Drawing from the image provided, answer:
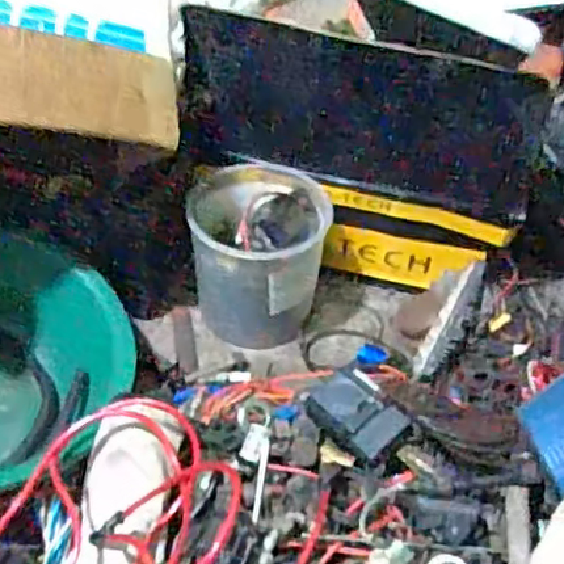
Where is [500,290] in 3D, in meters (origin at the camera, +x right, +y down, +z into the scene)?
(0.265, 0.011, 0.986)

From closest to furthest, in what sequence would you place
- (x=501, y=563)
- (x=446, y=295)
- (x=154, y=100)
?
(x=501, y=563)
(x=154, y=100)
(x=446, y=295)

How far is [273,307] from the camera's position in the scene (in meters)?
0.938

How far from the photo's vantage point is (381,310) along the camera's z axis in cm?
105.3

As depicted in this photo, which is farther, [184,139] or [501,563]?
[184,139]

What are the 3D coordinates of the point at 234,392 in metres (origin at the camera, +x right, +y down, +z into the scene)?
(-0.055, 0.128, 0.921)

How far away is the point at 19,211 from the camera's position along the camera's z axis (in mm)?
885

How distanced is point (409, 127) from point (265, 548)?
513 mm

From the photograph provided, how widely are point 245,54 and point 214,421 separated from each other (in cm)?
42.0

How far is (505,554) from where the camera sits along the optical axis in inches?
29.82

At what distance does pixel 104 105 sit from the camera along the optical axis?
78.6cm

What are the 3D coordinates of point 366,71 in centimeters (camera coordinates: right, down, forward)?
(9.8, -24.3, 94.1)

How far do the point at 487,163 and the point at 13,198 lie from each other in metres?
0.546

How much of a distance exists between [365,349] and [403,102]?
0.295m

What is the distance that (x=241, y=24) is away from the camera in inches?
36.15

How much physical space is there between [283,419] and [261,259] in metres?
0.182

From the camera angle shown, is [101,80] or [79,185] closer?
[101,80]

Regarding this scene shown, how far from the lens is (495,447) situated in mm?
827

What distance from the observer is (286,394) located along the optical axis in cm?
90.6

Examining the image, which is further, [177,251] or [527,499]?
[177,251]

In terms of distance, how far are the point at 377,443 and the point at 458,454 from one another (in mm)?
83

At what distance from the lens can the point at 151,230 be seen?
0.961 meters

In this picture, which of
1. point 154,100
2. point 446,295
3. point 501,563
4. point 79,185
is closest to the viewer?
point 501,563
